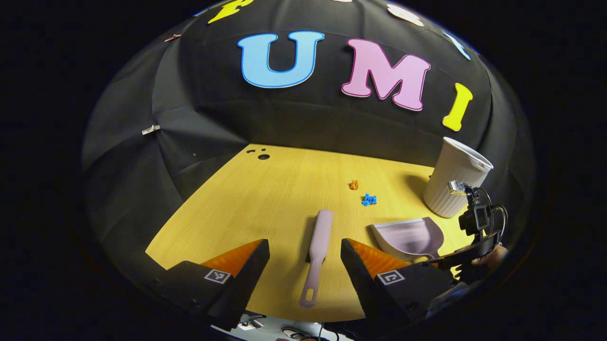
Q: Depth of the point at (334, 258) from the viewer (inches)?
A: 10.8
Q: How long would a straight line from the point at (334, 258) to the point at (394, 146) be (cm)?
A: 60.2
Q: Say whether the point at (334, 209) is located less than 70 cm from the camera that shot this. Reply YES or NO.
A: YES
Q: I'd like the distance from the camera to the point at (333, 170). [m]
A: 0.601
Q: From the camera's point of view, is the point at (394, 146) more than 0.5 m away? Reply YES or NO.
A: YES
